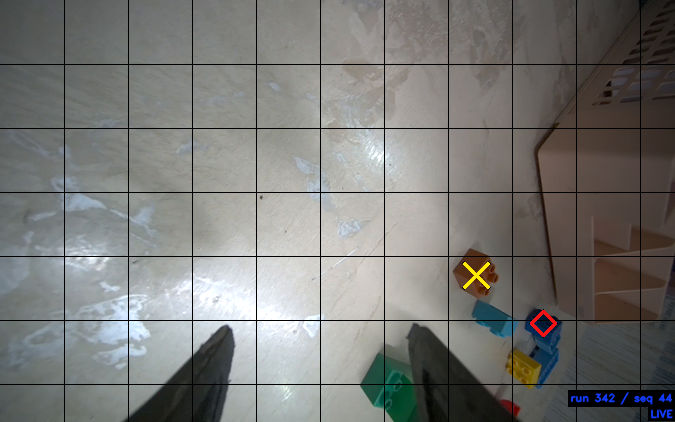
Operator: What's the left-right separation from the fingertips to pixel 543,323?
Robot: right 12.4in
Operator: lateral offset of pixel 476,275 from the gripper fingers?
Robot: right 5.5in
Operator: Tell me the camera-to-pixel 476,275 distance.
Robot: 8.7in
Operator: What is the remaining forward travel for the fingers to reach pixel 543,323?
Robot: 6.7in
